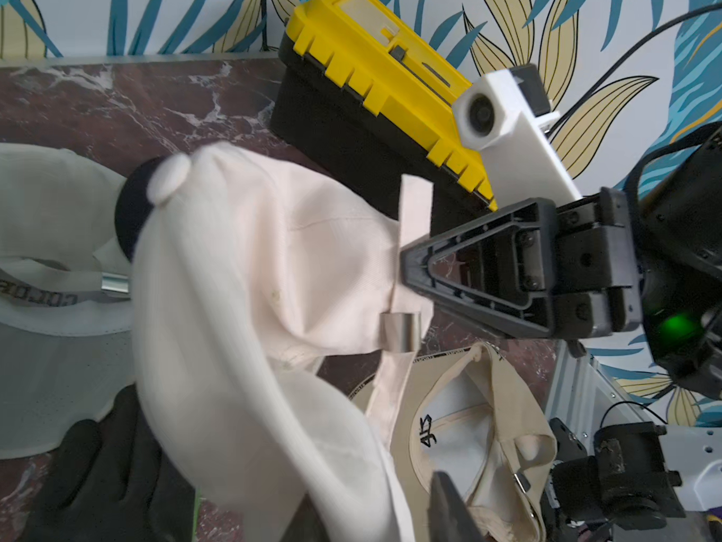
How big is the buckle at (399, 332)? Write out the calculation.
Physical span ≈ 1.7 cm
Endpoints: (380, 332), (420, 332)
Span in the image = 420 − 380 = 40 px
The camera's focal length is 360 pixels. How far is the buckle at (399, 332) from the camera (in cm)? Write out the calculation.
Depth = focal length × physical span ÷ span in the image = 360 × 1.7 ÷ 40 = 15.3 cm
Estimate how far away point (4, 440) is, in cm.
23.1
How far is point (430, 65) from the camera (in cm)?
49.2
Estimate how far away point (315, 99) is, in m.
0.47
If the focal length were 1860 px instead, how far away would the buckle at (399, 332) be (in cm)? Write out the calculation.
Depth = focal length × physical span ÷ span in the image = 1860 × 1.7 ÷ 40 = 79.0 cm
